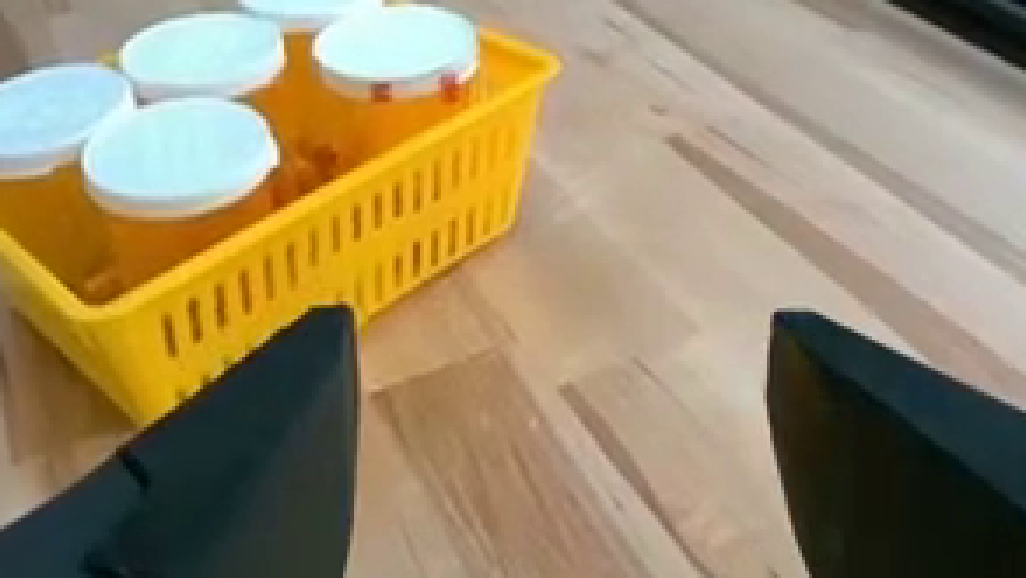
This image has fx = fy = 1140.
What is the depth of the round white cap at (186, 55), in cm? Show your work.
True span ≈ 4.4 cm
Edge pixels: (120, 59), (281, 51)
Apparent span = √((281 − 120)² + (59 − 51)²) = 161 px
Distance from the camera = focal length × true span ÷ apparent span = 1140 × 4.4 ÷ 161 = 31.2 cm
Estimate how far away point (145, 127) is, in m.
0.28
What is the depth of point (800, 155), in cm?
38.0
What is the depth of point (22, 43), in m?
0.49
